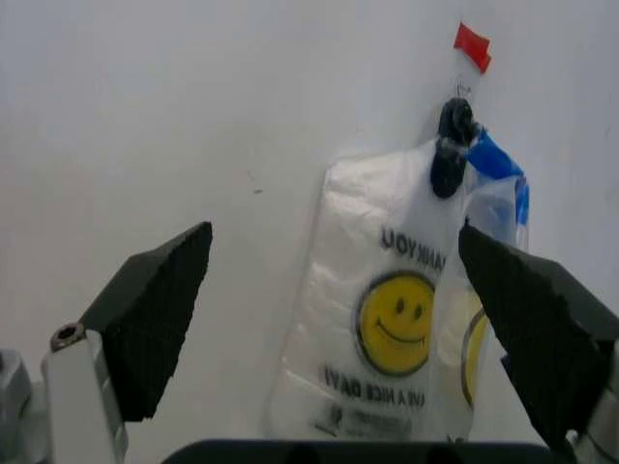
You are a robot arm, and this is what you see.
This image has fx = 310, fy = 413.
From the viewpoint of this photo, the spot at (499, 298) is 100 millimeters away.
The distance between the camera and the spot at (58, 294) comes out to 410 millimeters.
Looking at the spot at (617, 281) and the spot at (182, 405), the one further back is the spot at (617, 281).
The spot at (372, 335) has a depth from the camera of 421 millimeters.
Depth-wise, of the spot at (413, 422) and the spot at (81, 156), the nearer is the spot at (81, 156).
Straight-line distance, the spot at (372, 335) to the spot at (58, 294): 418 millimeters.
